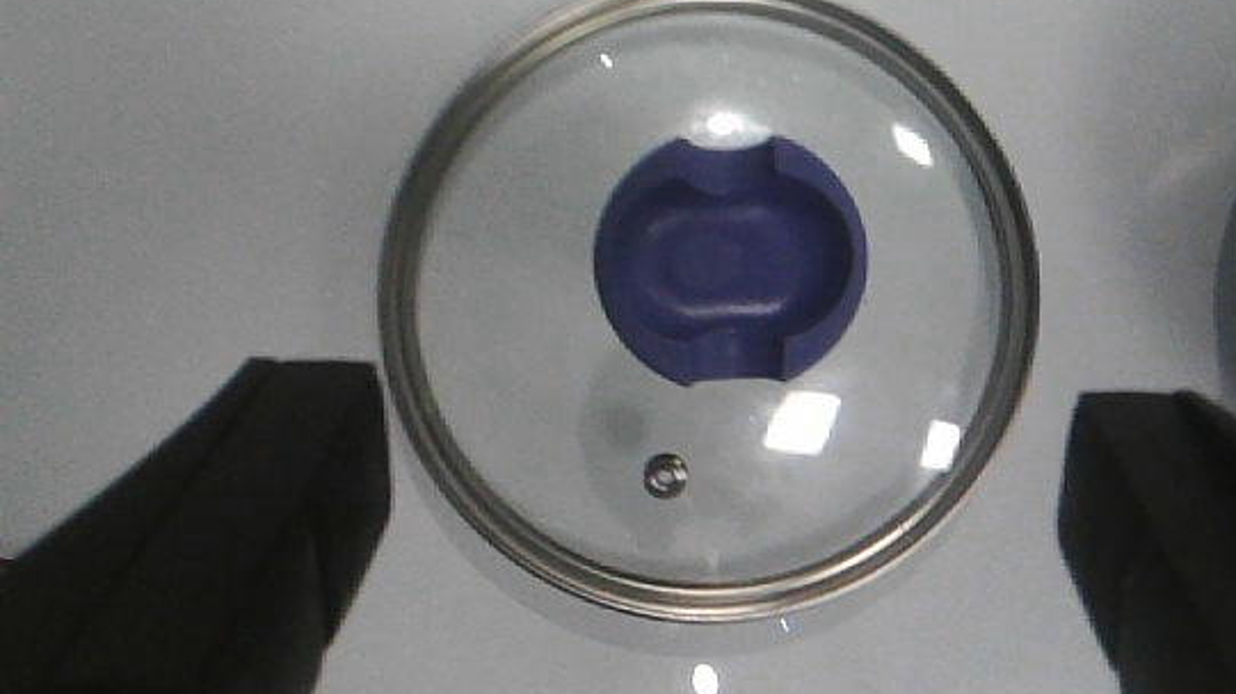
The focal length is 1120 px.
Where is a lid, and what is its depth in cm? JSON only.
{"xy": [709, 263], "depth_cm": 25.4}
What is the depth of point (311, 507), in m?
0.087
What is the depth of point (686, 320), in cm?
24.9
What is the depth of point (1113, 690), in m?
0.290
